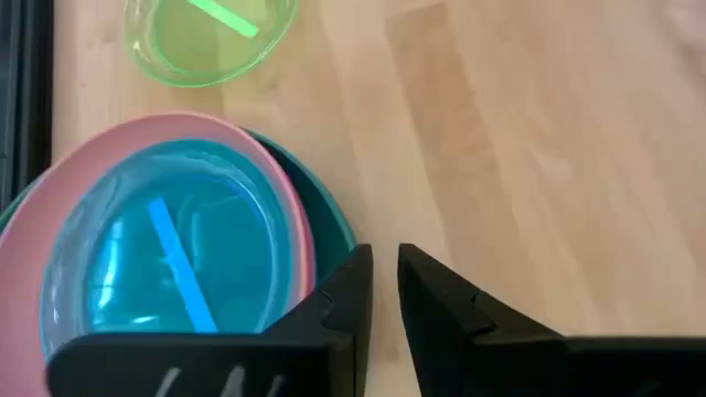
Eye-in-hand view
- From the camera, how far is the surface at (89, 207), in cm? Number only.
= 22.3
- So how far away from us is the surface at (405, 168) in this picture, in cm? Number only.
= 25.7
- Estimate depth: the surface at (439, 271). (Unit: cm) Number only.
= 8.4
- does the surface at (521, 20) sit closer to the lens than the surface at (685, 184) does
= no
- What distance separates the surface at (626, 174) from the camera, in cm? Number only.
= 23.4
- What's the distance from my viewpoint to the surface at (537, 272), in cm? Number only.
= 22.8
